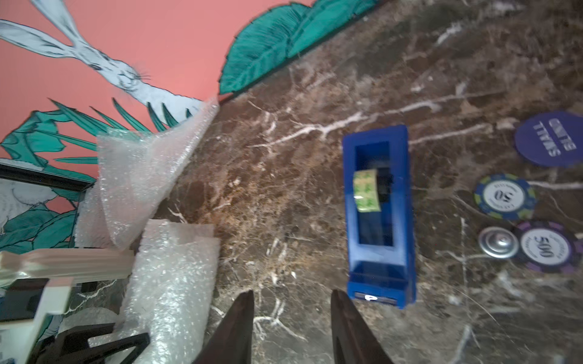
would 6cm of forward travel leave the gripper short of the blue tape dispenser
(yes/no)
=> Yes
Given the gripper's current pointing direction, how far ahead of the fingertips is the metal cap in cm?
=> 7.5cm
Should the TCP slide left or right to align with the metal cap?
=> Right
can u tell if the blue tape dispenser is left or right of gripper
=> Right
